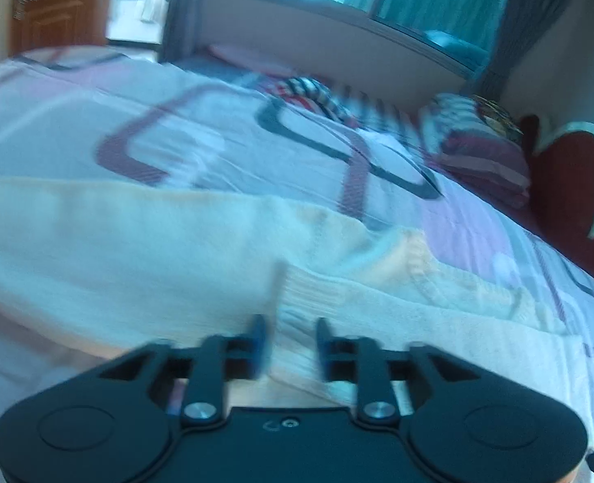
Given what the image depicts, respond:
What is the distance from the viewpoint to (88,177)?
0.200 metres

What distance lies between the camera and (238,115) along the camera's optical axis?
1.107ft

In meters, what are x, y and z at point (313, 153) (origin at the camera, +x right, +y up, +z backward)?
(0.018, 0.097, -0.324)

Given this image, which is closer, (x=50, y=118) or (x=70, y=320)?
(x=70, y=320)

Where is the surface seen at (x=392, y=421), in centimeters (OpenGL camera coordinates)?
(2.1, -3.9, -5.5)

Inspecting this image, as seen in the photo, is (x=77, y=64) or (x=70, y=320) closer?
(x=70, y=320)

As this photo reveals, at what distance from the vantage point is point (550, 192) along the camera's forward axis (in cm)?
109.1

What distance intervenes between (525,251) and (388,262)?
0.294 metres

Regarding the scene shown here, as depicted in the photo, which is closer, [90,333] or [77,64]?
[90,333]

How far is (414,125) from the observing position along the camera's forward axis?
1457 mm

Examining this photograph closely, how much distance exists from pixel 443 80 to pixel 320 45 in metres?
0.767

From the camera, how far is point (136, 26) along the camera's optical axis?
2569mm

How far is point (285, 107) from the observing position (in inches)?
15.34

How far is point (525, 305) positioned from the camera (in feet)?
0.839

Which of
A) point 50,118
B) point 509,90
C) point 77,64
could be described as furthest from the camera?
point 509,90

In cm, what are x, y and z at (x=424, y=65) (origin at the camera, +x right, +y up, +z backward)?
(75.9, 105.4, -147.9)

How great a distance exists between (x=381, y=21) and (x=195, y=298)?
6.291ft

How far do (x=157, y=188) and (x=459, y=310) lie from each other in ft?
0.864

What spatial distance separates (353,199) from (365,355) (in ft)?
0.709

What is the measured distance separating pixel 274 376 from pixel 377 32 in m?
1.883

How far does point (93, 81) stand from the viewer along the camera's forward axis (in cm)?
30.9

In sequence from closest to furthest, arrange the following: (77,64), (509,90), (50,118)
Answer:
(50,118), (77,64), (509,90)

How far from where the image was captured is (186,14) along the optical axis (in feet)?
4.492
